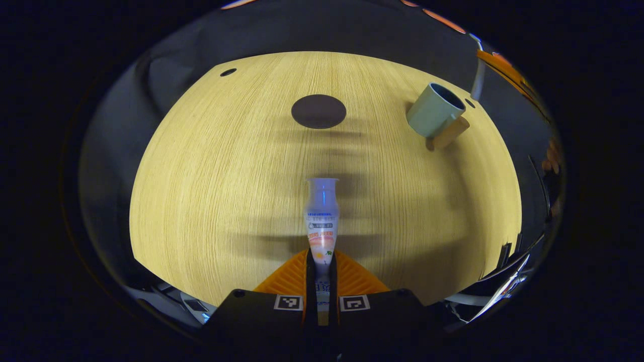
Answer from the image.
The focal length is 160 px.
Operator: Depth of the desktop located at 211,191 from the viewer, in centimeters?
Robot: 16.6 cm.
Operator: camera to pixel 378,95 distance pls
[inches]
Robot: 9.2 in.
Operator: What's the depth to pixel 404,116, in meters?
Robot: 0.222 m.
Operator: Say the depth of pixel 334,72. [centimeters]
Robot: 25.1 cm.
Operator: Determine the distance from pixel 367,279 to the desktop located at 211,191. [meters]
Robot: 0.195 m.
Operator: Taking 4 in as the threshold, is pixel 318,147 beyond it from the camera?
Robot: Yes.
